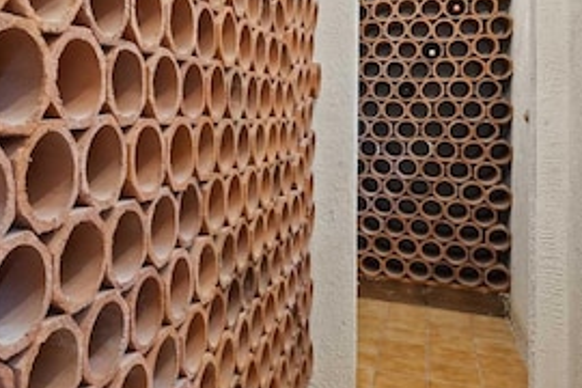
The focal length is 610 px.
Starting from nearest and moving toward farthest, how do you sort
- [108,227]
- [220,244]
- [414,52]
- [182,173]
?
[108,227]
[182,173]
[220,244]
[414,52]

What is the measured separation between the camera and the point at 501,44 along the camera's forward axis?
148 inches

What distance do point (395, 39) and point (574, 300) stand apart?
207 cm

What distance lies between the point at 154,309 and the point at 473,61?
3.17 m

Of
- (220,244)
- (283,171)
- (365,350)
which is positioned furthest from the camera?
(365,350)

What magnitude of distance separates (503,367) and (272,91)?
1996mm

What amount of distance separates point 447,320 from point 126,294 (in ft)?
9.91

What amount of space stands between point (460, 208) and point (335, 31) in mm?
1987

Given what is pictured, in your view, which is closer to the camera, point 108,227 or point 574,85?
point 108,227

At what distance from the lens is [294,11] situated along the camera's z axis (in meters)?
2.00

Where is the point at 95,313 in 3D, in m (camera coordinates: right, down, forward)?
(-0.30, 0.18, 0.91)

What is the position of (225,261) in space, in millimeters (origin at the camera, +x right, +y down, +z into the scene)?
(-169, 160, 1503)

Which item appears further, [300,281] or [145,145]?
[300,281]

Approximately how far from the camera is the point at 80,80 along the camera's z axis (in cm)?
85

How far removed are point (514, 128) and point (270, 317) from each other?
237 cm

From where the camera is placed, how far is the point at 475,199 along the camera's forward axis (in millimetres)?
3949

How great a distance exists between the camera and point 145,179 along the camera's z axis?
3.49ft

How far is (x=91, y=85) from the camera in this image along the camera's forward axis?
0.86 metres

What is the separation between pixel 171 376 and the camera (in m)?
1.20

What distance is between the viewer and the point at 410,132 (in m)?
4.02

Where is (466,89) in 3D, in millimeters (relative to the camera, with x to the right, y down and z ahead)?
(1017, -648, 3867)

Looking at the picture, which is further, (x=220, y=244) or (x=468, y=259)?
(x=468, y=259)

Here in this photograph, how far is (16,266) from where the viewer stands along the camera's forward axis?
75 centimetres
